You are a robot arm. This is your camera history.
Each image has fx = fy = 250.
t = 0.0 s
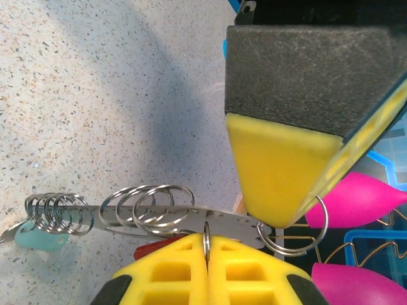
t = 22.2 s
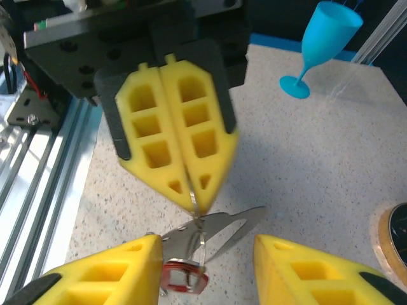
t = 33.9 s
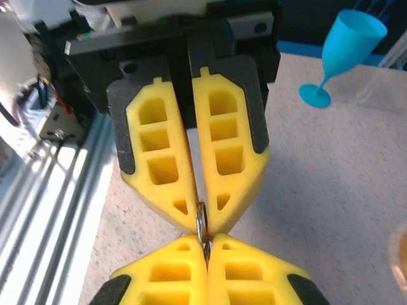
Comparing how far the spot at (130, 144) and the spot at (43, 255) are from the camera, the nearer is the spot at (130, 144).
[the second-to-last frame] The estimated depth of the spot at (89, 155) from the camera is 36.7 centimeters.
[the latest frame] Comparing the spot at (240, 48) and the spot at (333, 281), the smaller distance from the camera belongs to the spot at (240, 48).
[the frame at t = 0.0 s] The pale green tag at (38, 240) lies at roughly 20.1 centimeters from the camera.
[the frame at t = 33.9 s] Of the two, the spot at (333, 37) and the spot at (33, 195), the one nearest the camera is the spot at (33, 195).
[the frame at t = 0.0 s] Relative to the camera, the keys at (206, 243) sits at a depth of 8.2 centimeters.
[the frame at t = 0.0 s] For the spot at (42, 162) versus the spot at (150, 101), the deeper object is the spot at (150, 101).
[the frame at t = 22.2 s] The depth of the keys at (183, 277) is 11.1 centimeters.
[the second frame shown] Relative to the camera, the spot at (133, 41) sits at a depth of 11.0 centimeters.
